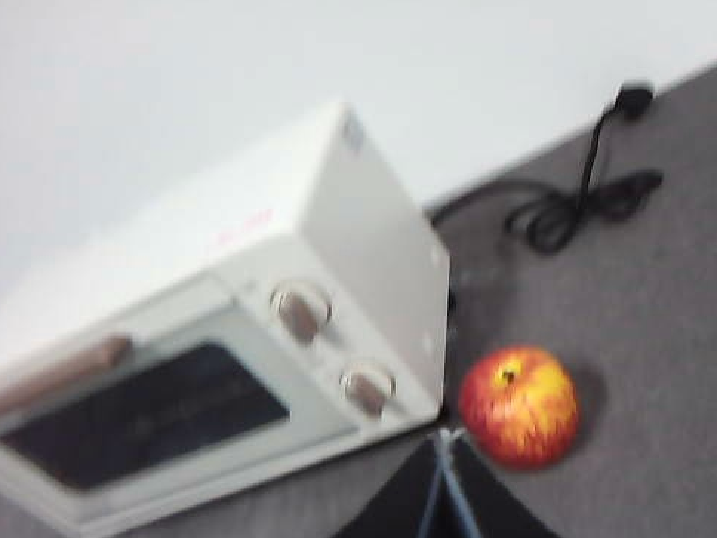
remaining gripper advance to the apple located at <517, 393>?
9.6 in.
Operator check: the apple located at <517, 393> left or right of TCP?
Right.
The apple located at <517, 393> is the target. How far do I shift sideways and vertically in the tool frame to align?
Right: 1.7 in / down: 4.4 in.
